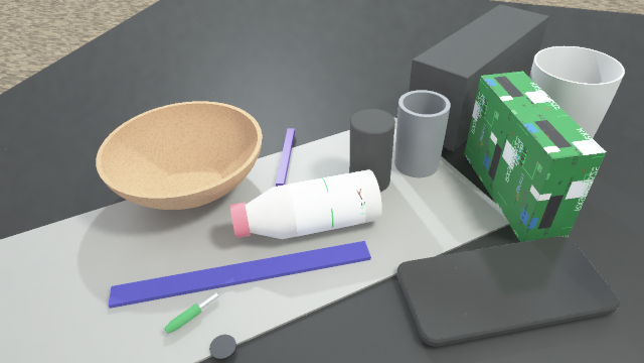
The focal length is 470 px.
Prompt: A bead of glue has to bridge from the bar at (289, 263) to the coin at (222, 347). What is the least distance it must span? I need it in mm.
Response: 46 mm

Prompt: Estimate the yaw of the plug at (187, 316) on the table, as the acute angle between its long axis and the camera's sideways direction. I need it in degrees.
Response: 43 degrees

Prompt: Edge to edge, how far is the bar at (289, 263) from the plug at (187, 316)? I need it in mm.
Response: 8 mm

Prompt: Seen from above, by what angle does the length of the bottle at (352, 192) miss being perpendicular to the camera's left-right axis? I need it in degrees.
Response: 78 degrees

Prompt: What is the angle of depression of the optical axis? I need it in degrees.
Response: 41 degrees

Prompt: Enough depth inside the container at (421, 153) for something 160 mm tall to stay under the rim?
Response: no

